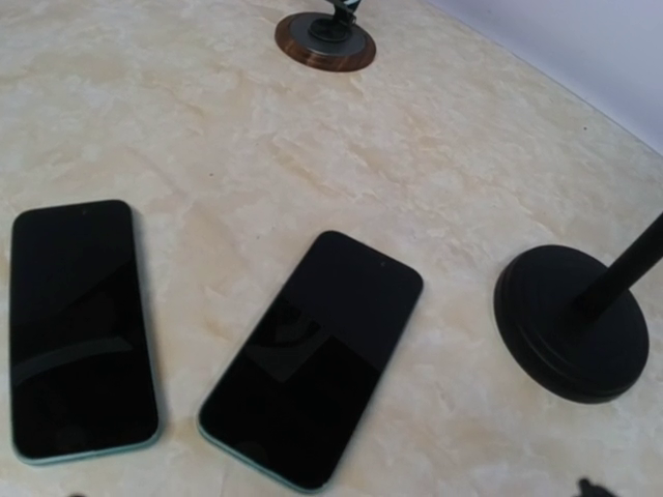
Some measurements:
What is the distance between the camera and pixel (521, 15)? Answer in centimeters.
around 54.8 cm
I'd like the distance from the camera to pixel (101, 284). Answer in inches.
around 10.5 in
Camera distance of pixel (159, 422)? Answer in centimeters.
around 23.2 cm
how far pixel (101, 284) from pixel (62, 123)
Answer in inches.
around 5.8 in
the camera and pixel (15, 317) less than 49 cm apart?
yes
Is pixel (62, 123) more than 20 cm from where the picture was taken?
yes
